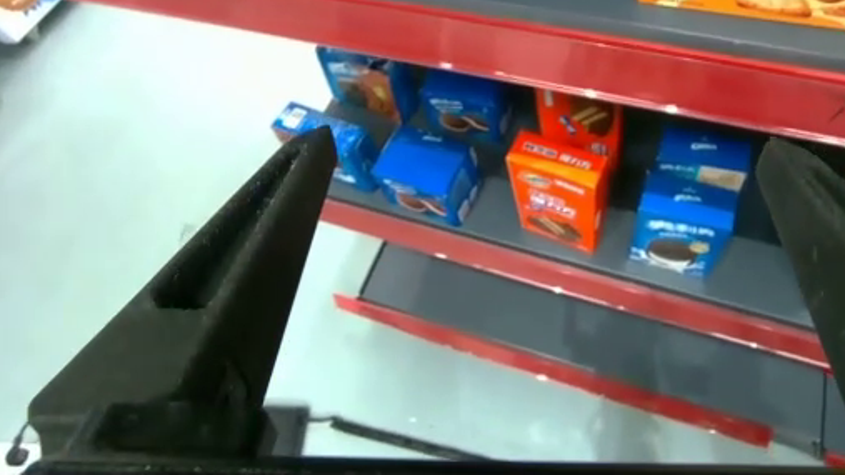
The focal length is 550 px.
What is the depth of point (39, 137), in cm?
166.7
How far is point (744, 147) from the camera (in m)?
0.600
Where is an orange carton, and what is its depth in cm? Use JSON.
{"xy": [579, 119], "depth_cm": 67.7}
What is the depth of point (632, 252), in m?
0.672
